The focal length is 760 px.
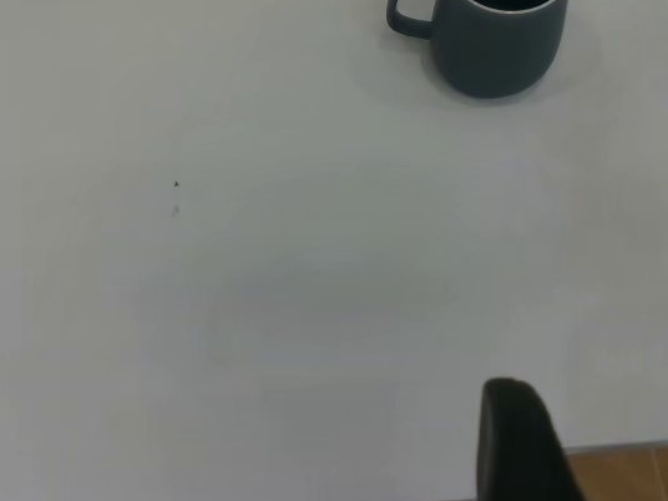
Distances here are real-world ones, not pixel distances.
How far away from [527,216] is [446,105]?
10.9cm

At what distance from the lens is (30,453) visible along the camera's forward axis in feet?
1.57

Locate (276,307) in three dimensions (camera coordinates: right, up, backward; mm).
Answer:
(-39, -38, -513)

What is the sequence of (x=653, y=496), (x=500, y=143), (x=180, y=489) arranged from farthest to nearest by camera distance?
1. (x=653, y=496)
2. (x=500, y=143)
3. (x=180, y=489)

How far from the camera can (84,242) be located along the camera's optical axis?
54.1 centimetres

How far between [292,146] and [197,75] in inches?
3.97

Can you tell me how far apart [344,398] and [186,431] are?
0.331ft

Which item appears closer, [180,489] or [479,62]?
[180,489]

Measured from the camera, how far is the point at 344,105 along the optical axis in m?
0.58

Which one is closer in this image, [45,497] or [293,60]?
[45,497]

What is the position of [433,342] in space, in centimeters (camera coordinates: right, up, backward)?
(6.5, -6.0, -49.7)

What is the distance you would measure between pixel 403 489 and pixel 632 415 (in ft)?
0.49

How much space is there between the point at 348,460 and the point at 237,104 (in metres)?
0.28

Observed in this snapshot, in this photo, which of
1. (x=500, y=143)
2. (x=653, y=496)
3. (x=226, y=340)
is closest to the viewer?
(x=226, y=340)

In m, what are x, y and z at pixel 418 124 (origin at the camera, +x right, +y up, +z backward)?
(0.063, 0.095, -0.572)

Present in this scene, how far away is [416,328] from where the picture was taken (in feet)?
1.65

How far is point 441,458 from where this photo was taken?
0.47 meters

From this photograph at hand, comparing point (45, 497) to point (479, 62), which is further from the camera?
point (479, 62)

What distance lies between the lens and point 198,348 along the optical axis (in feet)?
1.65

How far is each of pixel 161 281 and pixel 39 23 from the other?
25.9 cm

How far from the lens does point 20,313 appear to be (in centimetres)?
52.0

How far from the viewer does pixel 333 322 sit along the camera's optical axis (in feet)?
1.66

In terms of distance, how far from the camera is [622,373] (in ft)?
1.58
